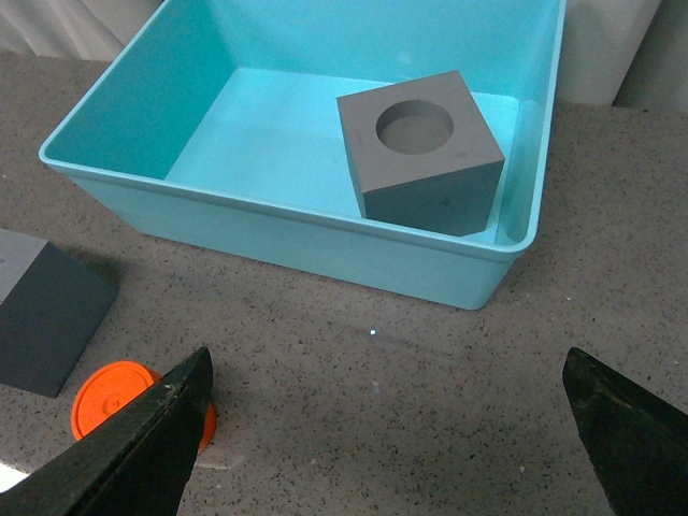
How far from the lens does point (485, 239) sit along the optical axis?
12.84 inches

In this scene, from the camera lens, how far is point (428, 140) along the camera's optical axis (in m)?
0.287

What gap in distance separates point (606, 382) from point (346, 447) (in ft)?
0.686

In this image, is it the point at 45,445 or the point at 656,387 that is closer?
the point at 656,387

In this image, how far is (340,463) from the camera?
262 mm

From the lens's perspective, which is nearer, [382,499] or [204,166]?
[382,499]

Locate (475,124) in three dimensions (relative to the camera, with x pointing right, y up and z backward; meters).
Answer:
(0.085, 0.090, -0.275)

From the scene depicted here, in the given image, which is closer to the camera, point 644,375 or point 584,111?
point 644,375

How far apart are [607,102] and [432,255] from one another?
0.277 metres

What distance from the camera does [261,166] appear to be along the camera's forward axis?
0.390m

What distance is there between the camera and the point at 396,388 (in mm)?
280

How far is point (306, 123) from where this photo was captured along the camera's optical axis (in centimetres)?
41.1

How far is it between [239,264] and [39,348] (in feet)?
0.482

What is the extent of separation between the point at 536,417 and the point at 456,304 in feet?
0.277

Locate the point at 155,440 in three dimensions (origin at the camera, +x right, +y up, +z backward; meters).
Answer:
(-0.033, -0.031, -0.073)

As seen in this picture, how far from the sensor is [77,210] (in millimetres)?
397

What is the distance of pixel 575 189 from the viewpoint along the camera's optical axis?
33.8cm

